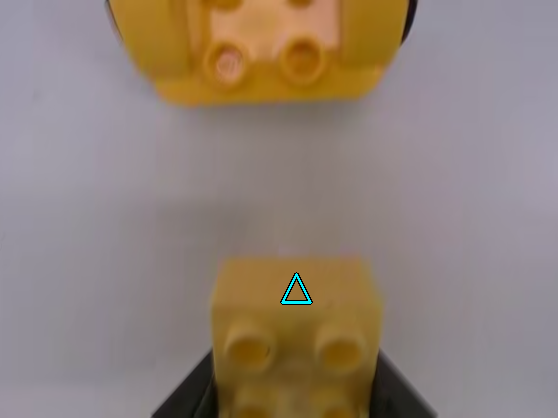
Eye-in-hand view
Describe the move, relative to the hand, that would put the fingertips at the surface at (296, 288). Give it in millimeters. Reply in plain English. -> To get to the surface at (296, 288): 2 mm right, 26 mm up and 1 mm back.
